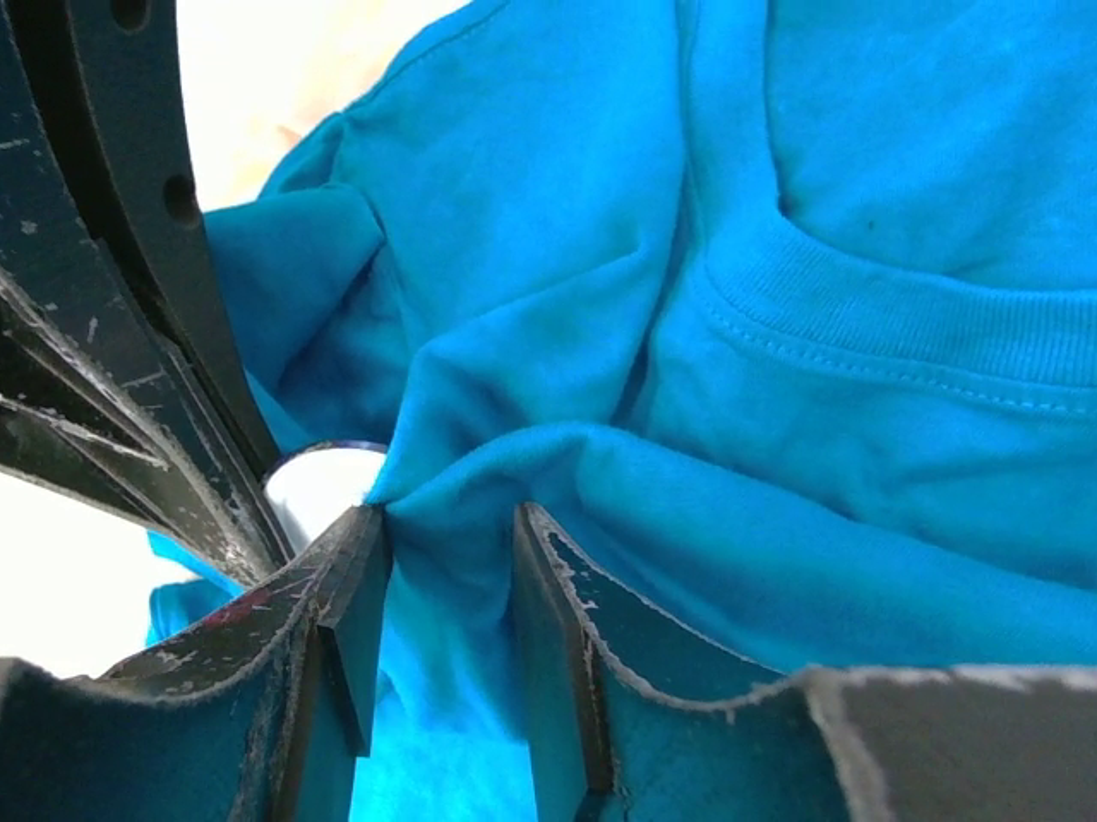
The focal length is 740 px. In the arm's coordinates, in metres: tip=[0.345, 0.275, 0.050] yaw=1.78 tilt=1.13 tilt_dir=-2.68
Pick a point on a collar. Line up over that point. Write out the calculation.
Collar: pixel (936, 326)
Spot straight below the gripper: (443, 518)
Error right in the picture ≈ 0.089 m
Error up in the picture ≈ 0.031 m
Picture right, in the arm's axes = (cos(yaw), sin(yaw)) = (cos(1.78), sin(1.78)) = (-0.208, 0.978)
Picture up, in the arm's axes = (-sin(yaw), cos(yaw)) = (-0.978, -0.208)
Move = error right * picture right + error up * picture up = 0.089 * (-0.208, 0.978) + 0.031 * (-0.978, -0.208) = (-0.049, 0.081) m
Target = tip + move = (0.345, 0.275) + (-0.049, 0.081) = (0.296, 0.356) m
Distance to move = sqrt((-0.049)^2 + 0.081^2) = 0.095 m
Lined up before the move (within 0.02 m)? 0.095 >= 0.02, so no
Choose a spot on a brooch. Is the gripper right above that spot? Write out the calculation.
Brooch: pixel (319, 488)
Spot straight below the gripper: (443, 518)
Error right in the picture ≈ -0.022 m
Error up in the picture ≈ 0.006 m
Picture right, in the arm's axes = (cos(yaw), sin(yaw)) = (cos(1.78), sin(1.78)) = (-0.208, 0.978)
Picture up, in the arm's axes = (-sin(yaw), cos(yaw)) = (-0.978, -0.208)
Move = error right * picture right + error up * picture up = -0.022 * (-0.208, 0.978) + 0.006 * (-0.978, -0.208) = (-0.001, -0.023) m
Target = tip + move = (0.345, 0.275) + (-0.001, -0.023) = (0.344, 0.252) m
Distance to move = sqrt((-0.001)^2 + (-0.023)^2) = 0.023 m
Lined up (within 0.02 m)? 0.023 >= 0.02, so no
